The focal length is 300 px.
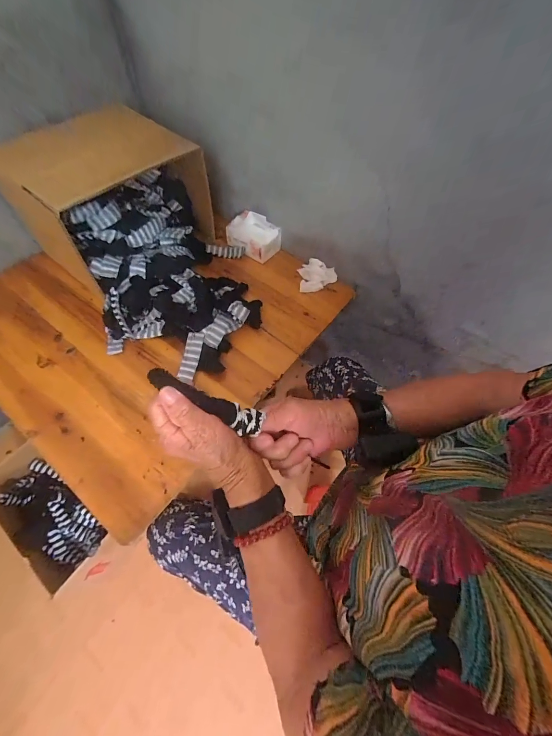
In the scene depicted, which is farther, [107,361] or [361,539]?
[107,361]

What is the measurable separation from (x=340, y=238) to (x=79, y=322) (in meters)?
0.648

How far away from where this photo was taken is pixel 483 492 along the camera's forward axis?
0.720ft

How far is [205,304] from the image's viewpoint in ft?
2.246

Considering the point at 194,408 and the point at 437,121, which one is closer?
the point at 194,408

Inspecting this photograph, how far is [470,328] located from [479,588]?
0.626 m

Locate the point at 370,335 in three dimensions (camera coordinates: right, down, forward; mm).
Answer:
(272, -93, 855)

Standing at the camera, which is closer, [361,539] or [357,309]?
[361,539]

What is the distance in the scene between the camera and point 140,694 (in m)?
0.723

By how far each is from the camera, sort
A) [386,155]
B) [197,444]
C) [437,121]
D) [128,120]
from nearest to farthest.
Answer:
[197,444] < [437,121] < [386,155] < [128,120]

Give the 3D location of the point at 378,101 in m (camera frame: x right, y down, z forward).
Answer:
(0.136, -0.353, 0.394)

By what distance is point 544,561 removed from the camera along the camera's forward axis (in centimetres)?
15.1

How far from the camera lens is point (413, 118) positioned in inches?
16.93

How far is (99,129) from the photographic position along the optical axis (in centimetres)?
72.1

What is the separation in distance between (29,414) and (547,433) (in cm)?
76.7

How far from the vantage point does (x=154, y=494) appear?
1.692ft

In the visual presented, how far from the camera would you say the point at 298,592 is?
26.1 cm

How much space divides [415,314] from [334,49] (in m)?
0.531

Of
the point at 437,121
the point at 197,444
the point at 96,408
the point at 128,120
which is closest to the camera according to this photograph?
the point at 197,444

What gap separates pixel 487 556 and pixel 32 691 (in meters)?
1.096

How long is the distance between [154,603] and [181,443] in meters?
0.834

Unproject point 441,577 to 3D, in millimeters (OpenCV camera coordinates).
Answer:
(102, 129, 183)

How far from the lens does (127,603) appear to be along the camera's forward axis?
2.658 feet
